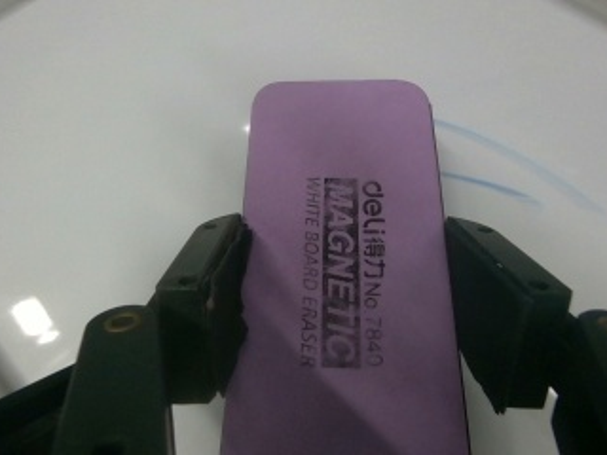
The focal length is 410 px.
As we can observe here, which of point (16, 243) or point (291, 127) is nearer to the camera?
point (291, 127)

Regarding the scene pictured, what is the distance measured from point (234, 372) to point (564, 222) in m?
0.11

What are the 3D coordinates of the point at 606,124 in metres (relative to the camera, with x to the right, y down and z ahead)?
(0.106, -0.036, 0.144)

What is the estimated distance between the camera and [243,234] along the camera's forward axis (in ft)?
0.28

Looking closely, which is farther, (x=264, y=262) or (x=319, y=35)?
(x=319, y=35)

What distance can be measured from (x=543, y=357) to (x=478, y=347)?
0.039 feet

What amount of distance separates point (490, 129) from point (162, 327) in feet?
0.42

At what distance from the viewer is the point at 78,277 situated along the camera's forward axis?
0.13 metres

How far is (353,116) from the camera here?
9.9 centimetres

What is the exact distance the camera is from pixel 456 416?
7.4 centimetres

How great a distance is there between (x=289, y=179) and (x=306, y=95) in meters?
0.02

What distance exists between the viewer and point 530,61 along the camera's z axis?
0.510ft

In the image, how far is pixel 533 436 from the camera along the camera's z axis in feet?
0.35

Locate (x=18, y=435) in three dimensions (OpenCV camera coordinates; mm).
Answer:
(-39, 28, 55)

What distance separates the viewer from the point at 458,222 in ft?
0.29

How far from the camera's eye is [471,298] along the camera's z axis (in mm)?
78

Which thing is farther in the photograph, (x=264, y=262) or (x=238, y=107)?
(x=238, y=107)
